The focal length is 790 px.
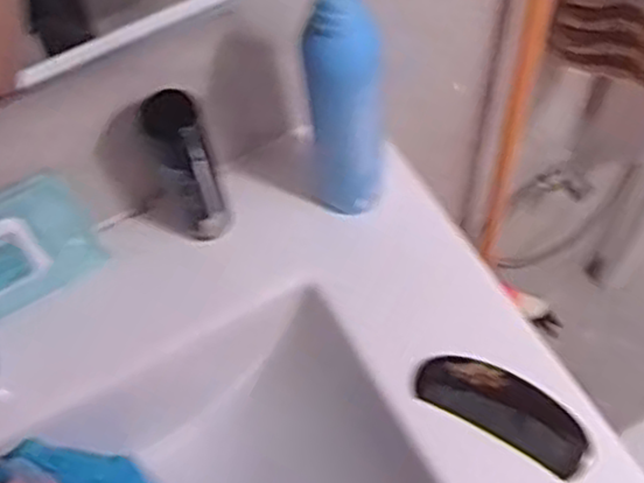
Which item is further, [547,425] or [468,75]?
[468,75]

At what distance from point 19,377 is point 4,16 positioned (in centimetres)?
33.1

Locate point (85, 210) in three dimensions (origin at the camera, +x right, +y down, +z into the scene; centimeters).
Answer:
(-19.1, -2.5, 64.7)

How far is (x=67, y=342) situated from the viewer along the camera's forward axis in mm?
675

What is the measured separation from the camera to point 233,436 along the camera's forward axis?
28.39 inches

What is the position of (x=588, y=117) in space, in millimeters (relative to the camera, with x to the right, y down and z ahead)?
(339, -158, 996)

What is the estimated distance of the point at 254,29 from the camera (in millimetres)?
614

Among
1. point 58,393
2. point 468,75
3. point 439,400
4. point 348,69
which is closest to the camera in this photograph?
point 348,69

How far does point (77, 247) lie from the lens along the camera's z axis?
0.66 metres

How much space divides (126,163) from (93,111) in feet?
0.18

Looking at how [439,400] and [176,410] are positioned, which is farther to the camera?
[176,410]

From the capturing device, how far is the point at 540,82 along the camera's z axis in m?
0.84

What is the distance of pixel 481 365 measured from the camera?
60.2 cm

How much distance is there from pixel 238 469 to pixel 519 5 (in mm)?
496

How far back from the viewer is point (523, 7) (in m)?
0.73

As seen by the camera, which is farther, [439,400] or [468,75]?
[468,75]

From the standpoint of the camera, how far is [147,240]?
0.69m

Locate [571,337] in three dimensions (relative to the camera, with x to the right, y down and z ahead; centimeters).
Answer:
(47.2, 18.2, 148.5)

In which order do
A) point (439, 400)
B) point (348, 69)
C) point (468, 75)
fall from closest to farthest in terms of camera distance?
1. point (348, 69)
2. point (439, 400)
3. point (468, 75)

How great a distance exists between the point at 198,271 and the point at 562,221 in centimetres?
78.3

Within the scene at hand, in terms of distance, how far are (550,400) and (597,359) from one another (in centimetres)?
93.0

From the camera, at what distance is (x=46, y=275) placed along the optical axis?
25.76 inches

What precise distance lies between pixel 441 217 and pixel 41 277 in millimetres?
335
